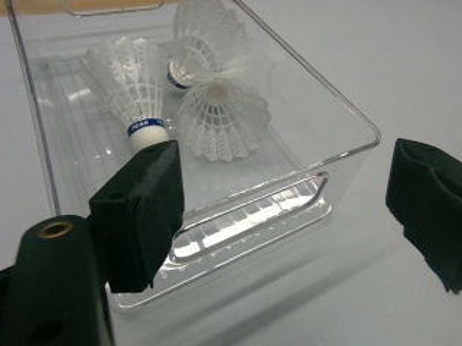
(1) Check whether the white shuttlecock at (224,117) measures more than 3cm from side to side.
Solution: Yes.
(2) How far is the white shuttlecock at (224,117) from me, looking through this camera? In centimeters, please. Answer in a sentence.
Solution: It's 25.8cm away.
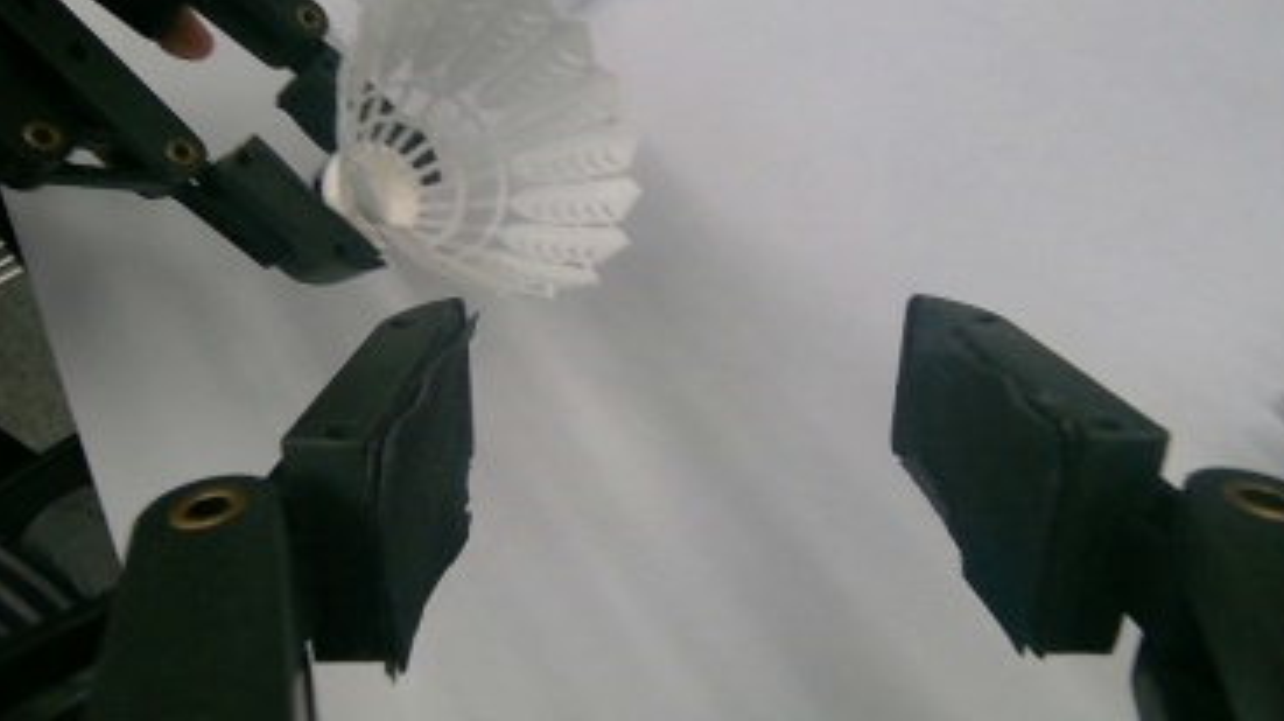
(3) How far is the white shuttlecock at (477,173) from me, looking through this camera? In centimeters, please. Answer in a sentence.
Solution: It's 16.7cm away.
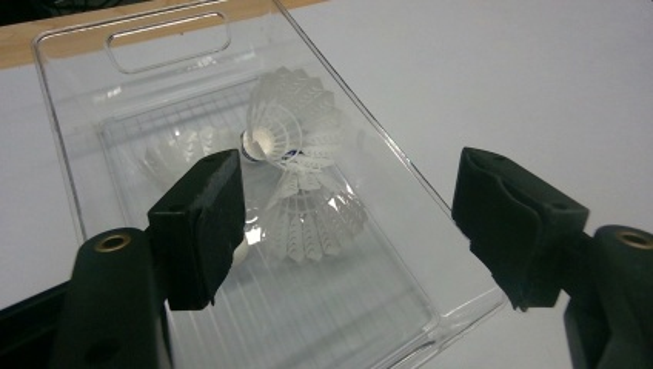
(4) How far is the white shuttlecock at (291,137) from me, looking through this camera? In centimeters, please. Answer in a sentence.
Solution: It's 22.7cm away.
